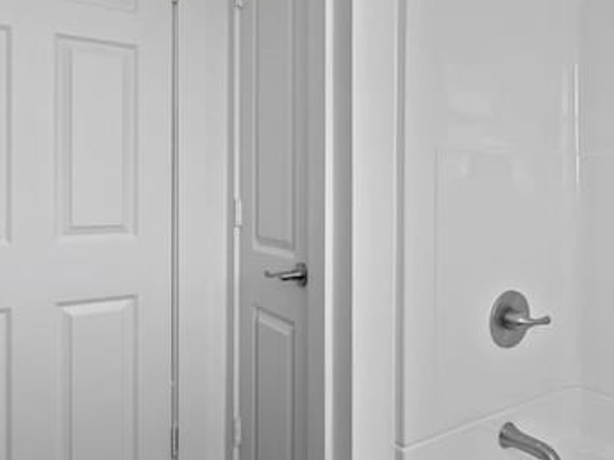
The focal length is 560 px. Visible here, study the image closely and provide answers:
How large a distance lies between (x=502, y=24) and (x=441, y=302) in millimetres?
707

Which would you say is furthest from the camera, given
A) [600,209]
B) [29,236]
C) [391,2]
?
[29,236]

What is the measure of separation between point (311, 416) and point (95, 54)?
120 cm

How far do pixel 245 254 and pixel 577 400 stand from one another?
1.08 m

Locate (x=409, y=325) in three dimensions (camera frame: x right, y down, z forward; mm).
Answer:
(230, 208, 1239)

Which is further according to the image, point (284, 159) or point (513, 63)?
point (284, 159)

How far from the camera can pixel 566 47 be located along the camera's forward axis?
1.45 meters

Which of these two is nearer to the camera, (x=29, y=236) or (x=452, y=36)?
(x=452, y=36)

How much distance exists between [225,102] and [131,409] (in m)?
1.01

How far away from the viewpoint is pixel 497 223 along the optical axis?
1348 millimetres

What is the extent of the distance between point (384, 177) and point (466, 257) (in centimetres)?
29

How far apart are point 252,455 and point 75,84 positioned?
1.23m

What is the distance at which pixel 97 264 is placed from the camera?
1.80 metres

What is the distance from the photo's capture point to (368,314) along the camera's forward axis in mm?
1229

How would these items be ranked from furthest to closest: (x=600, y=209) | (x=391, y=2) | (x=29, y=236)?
(x=29, y=236) > (x=600, y=209) > (x=391, y=2)

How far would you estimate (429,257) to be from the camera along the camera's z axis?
1251 millimetres

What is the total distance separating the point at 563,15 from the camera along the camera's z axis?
144 centimetres

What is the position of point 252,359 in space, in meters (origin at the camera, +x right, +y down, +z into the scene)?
(-0.16, 0.40, 1.84)

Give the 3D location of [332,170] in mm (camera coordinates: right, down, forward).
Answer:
(62, -136, 1267)

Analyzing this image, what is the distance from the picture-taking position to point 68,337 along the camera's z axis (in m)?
1.78

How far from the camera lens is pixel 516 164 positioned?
1.37m

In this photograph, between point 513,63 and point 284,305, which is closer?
point 513,63

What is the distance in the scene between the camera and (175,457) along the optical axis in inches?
76.6
